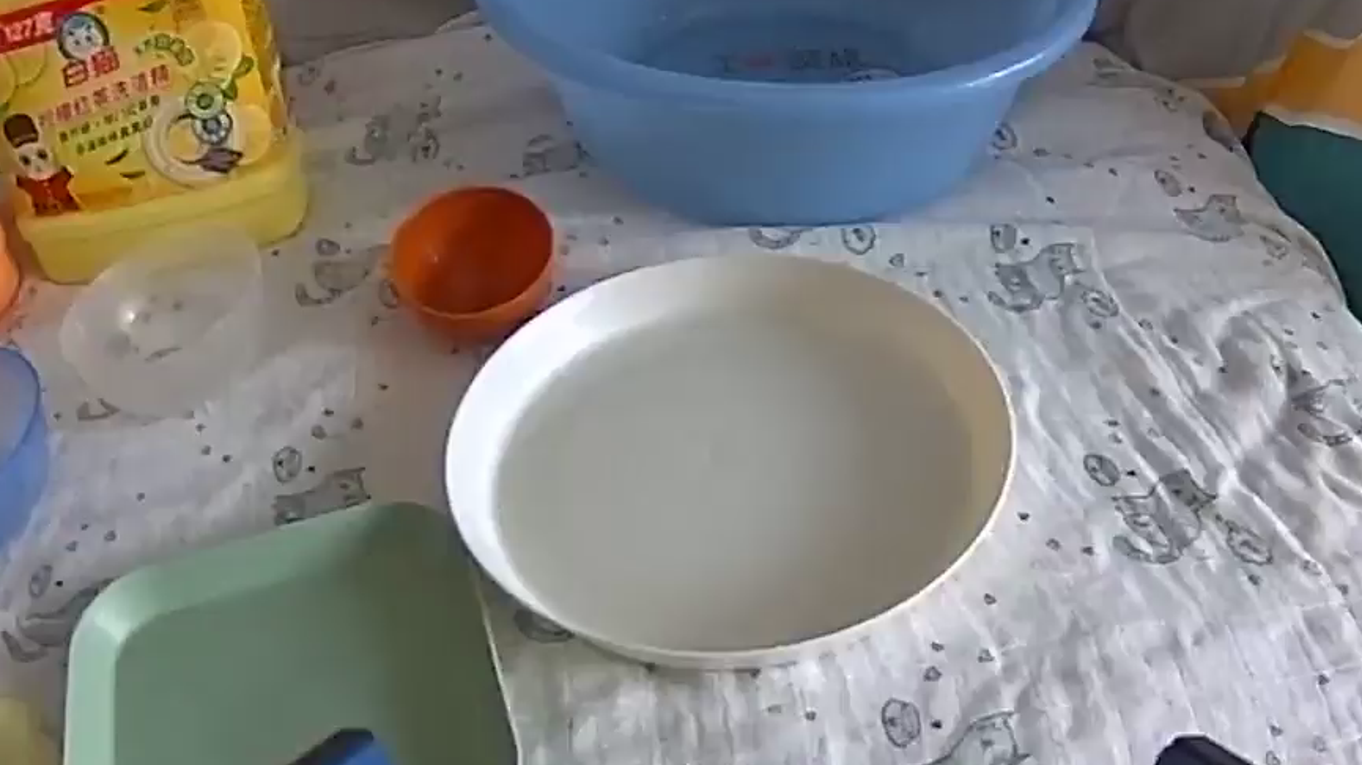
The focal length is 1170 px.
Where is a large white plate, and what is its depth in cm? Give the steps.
Pixel: (728, 455)
Edges: (446, 461), (1011, 461)
Size in the image = 1011 - 446 = 565 px
Actual size: about 18.9 cm
Distance = focal length * actual size / size in the image = 1170 * 18.9 / 565 = 39.1 cm
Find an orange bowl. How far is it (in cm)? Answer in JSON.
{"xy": [474, 257], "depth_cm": 46.2}
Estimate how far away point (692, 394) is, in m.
0.427
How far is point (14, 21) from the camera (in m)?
0.400
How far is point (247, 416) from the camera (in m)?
0.425
